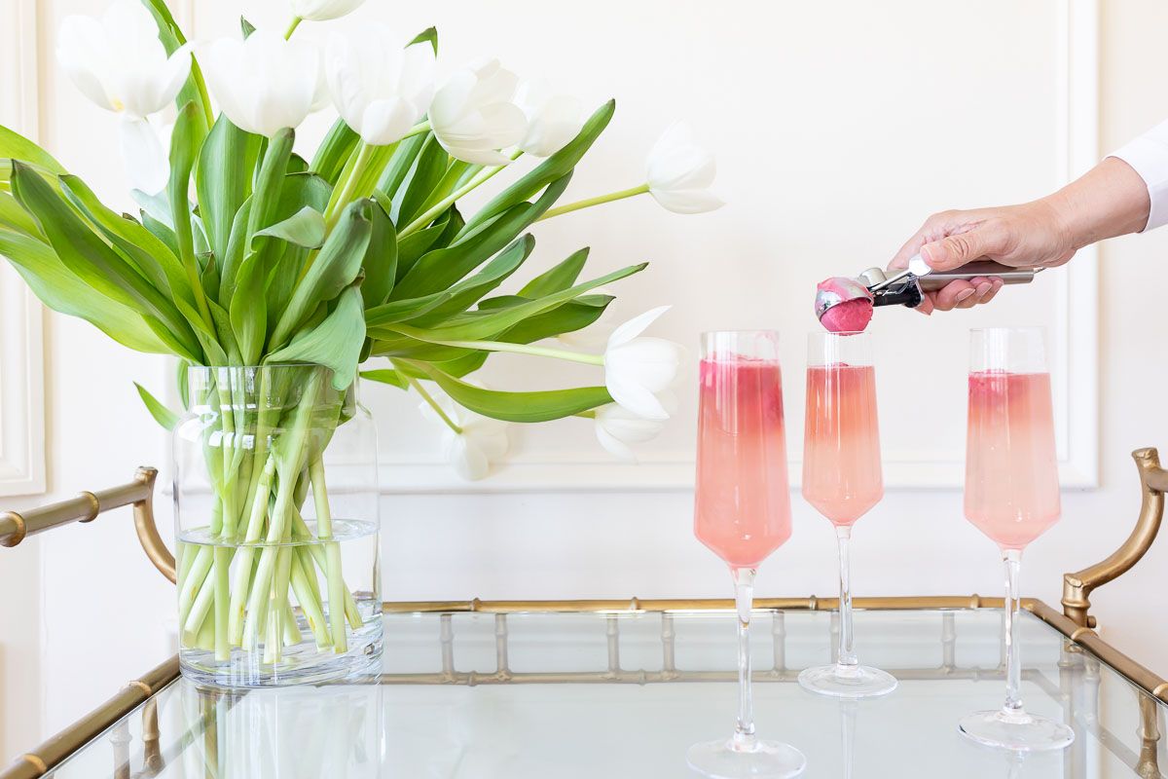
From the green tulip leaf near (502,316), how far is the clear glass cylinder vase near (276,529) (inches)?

7.4 in

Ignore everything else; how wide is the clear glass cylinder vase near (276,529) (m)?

0.121 m

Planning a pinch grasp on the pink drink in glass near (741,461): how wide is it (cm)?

4.9 cm

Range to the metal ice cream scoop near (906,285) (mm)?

950 mm

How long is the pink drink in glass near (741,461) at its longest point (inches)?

4.6 in

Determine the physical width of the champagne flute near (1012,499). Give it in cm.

5.4 cm

